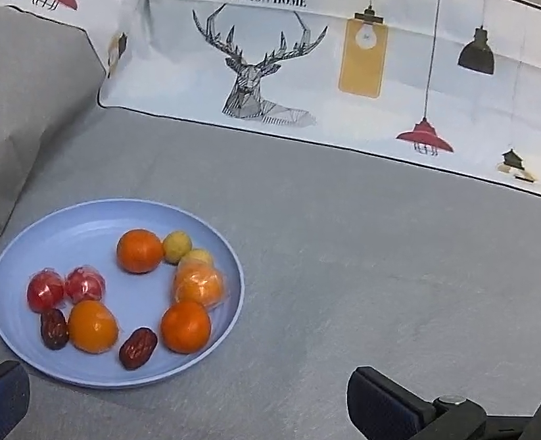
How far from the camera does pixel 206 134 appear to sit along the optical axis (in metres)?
0.603

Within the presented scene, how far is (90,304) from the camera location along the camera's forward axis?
0.331 m

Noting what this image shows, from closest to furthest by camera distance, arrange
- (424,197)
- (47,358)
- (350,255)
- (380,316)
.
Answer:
1. (47,358)
2. (380,316)
3. (350,255)
4. (424,197)

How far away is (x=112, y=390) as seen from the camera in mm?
312

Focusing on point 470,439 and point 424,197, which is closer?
point 470,439

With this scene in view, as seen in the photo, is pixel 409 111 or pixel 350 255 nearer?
pixel 350 255

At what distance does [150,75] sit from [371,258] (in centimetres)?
42.8

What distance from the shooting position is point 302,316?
39.2cm

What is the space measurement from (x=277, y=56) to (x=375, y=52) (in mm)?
143

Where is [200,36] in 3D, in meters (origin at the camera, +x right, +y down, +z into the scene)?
(-0.097, -0.274, 0.693)

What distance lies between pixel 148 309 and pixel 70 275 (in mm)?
66

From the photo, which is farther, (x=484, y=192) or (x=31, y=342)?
(x=484, y=192)

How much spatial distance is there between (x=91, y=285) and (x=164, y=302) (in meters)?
0.060

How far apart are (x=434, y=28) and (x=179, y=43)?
377 mm

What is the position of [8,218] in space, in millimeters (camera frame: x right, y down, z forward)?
(-252, -4, 428)

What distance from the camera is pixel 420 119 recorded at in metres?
0.667

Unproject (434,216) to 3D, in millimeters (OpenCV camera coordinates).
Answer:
(183, -5, 524)

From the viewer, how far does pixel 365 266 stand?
0.451 metres

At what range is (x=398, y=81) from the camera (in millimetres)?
675

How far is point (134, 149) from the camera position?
557 mm

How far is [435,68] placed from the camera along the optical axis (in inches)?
26.09

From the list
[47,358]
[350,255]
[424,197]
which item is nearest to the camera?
[47,358]

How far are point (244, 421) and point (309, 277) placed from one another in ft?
0.507
